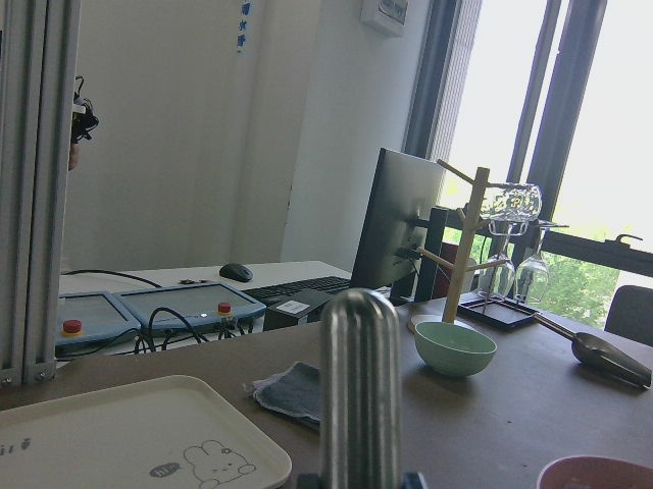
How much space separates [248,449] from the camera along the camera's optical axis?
1.595ft

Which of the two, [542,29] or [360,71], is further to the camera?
[360,71]

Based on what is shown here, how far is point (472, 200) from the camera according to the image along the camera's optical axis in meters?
0.904

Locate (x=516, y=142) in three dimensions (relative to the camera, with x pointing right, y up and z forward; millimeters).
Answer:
(536, 297, 1340)

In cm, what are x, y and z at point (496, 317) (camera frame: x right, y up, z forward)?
(40.1, -16.6, 112.4)

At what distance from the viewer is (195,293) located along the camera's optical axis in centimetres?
117.5

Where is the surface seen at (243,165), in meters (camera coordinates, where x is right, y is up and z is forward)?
(-0.455, 0.446, 2.584)

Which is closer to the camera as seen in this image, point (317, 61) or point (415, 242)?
point (415, 242)

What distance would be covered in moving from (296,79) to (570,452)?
2133 millimetres

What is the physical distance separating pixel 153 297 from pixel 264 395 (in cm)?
61.0

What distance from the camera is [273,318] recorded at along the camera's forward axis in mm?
1043

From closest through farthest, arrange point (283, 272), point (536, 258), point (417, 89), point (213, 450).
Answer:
point (213, 450)
point (536, 258)
point (283, 272)
point (417, 89)

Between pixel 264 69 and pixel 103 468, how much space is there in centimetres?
233.2

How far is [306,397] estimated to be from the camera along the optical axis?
60.6 cm

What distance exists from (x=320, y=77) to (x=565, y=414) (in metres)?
2.059

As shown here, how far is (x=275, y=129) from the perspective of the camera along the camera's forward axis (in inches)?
96.44

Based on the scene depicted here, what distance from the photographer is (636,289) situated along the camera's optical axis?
1962mm

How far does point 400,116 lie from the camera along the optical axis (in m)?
2.989

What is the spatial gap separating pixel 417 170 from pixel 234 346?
65.4cm

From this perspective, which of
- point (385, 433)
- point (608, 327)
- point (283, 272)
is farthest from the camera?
point (608, 327)

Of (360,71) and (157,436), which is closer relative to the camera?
(157,436)

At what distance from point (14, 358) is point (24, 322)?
40 mm

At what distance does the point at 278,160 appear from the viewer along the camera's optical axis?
245.4 centimetres
